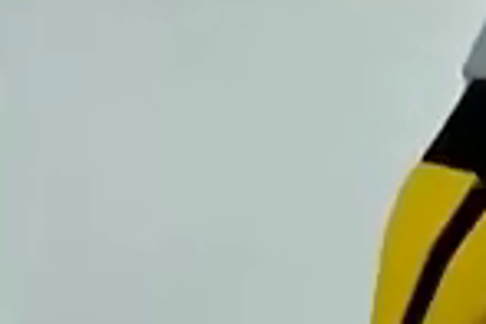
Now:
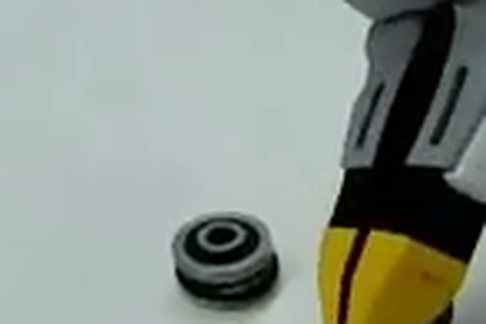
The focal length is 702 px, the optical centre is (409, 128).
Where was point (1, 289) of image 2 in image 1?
out of view
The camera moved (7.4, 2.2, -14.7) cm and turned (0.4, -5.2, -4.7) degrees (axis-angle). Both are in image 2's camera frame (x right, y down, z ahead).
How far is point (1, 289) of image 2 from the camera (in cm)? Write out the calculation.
Match in image 1: out of view, so can't triangulate
Depth by eye ≈ 26.3 cm
